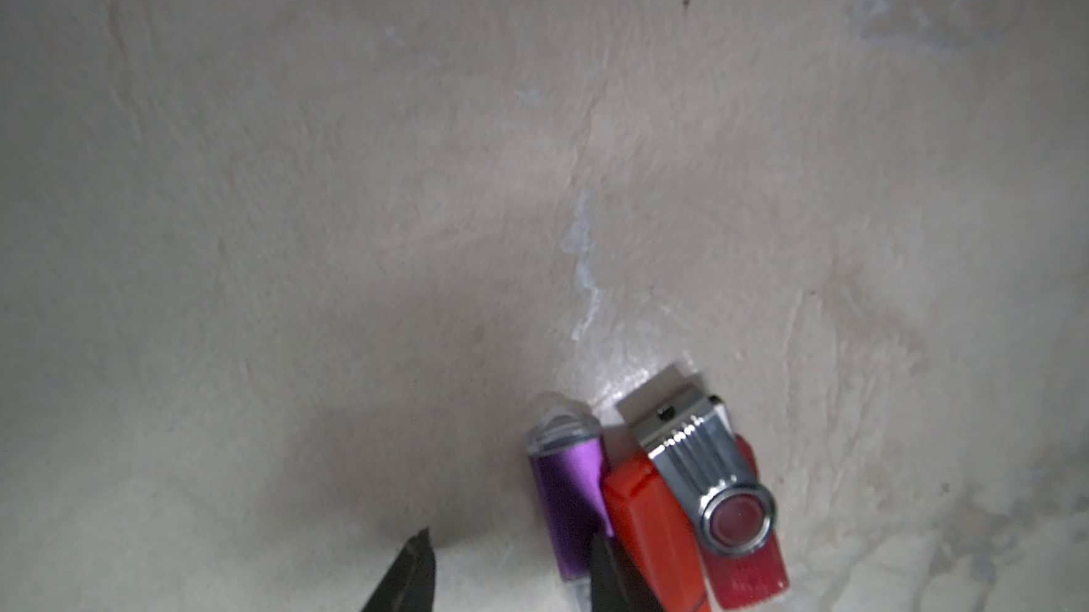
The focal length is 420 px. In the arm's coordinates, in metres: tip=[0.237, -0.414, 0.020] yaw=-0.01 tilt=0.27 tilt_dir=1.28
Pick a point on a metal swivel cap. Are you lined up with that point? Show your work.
Metal swivel cap: pixel (728, 496)
Where the gripper would land: (518, 558)
Offset right in the picture ≈ 0.046 m
Offset up in the picture ≈ 0.015 m
Picture right, in the arm's axes = (cos(yaw), sin(yaw)) = (cos(-0.01), sin(-0.01)) = (1.000, -0.010)
Picture up, in the arm's axes = (-sin(yaw), cos(yaw)) = (0.010, 1.000)
Move = offset right * picture right + offset up * picture up = 0.046 * (1.000, -0.010) + 0.015 * (0.010, 1.000) = (0.046, 0.015) m
Goal = tip + move = (0.237, -0.414) + (0.046, 0.015) = (0.283, -0.399) m
Distance to move = sqrt(0.046^2 + 0.015^2) = 0.048 m
Lined up (within 0.02 m)? 0.048 >= 0.02, so no
